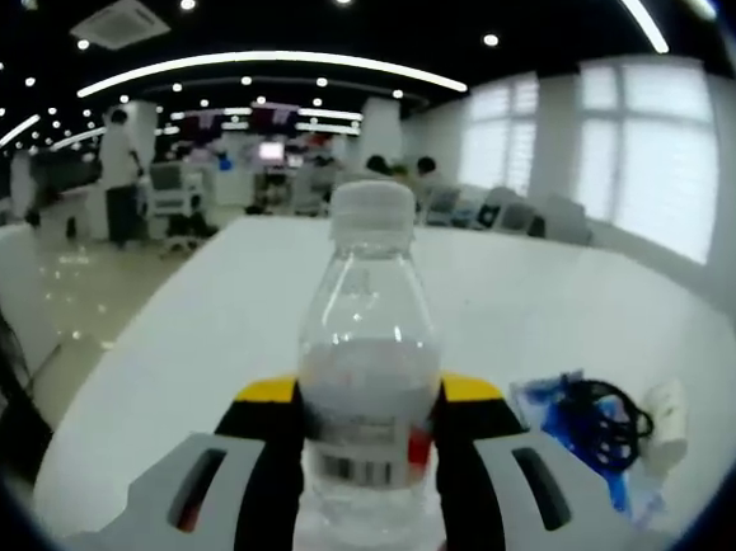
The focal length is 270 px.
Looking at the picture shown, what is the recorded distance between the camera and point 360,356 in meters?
0.076

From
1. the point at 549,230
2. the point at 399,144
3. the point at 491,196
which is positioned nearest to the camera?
the point at 549,230

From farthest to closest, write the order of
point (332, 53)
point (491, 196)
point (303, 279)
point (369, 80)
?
1. point (369, 80)
2. point (332, 53)
3. point (491, 196)
4. point (303, 279)

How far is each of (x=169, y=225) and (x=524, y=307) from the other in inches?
123.42

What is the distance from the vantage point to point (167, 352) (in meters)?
0.214

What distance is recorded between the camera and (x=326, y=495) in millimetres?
81

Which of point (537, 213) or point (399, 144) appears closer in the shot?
point (537, 213)

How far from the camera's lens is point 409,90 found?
14.969 feet

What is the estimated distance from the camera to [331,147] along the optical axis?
5185 millimetres

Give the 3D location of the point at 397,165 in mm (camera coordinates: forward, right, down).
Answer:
(3285, 381, -1418)

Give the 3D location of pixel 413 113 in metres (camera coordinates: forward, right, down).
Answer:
(5.622, 1.117, -3.891)

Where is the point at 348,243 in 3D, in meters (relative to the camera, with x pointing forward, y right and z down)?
(0.089, -0.006, -0.011)

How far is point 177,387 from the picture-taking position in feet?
0.588

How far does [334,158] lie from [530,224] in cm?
431.1

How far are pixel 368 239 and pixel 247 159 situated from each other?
524.7cm

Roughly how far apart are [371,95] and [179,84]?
4.092 meters

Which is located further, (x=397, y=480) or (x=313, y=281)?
(x=313, y=281)

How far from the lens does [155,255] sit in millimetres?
2181

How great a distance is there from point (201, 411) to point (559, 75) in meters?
3.877

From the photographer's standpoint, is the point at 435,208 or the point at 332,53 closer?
the point at 435,208

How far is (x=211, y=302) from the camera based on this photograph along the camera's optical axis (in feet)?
1.044

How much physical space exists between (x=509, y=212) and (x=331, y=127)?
446.1 centimetres

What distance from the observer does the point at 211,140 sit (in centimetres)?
257.5
